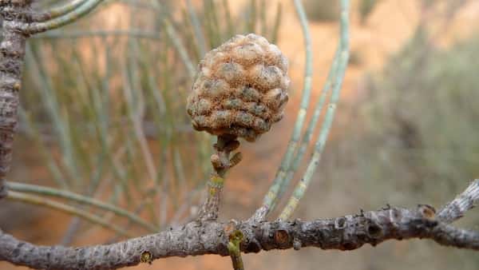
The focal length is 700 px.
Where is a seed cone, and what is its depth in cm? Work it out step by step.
Location: (239, 88)
Edge pixels: (205, 130), (275, 45)
Span in the image = √((275 − 205)² + (130 − 45)²) = 110 px
Physical span ≈ 2.0 cm
Distance = focal length × physical span ÷ span in the image = 700 × 2.0 ÷ 110 = 12.7 cm
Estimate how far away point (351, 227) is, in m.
0.11
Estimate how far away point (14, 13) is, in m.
0.13
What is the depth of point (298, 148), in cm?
15.6
